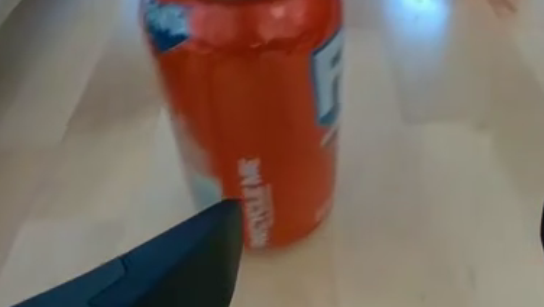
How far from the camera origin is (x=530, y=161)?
23.4 centimetres

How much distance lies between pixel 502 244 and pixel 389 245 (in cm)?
5.2

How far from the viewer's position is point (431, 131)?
25.4 centimetres

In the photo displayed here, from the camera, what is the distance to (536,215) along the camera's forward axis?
21.1 centimetres

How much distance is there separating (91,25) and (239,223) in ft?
0.933

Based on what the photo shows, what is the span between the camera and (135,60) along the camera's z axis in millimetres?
314

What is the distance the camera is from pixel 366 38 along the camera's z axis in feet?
1.051

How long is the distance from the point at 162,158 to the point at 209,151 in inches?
3.68

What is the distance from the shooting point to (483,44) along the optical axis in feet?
1.018

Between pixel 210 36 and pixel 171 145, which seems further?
pixel 171 145

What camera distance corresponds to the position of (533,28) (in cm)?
32.3

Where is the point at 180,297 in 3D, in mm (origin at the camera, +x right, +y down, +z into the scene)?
(-14, 23, 79)

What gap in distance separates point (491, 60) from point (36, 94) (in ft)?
0.933

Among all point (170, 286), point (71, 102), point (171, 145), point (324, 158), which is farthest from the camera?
point (71, 102)

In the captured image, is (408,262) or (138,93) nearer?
(408,262)

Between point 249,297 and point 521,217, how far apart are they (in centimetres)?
13.1

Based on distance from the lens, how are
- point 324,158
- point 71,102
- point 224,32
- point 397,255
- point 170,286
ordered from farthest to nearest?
point 71,102 > point 397,255 > point 324,158 > point 224,32 > point 170,286

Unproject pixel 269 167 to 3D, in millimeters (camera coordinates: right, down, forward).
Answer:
(0, 5, 167)

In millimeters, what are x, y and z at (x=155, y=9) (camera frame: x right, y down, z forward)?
(-33, -42, 142)

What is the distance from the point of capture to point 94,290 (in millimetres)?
69

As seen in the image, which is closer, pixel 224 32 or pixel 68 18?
pixel 224 32

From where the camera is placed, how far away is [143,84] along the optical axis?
0.296m

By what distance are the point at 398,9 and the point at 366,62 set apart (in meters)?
0.075
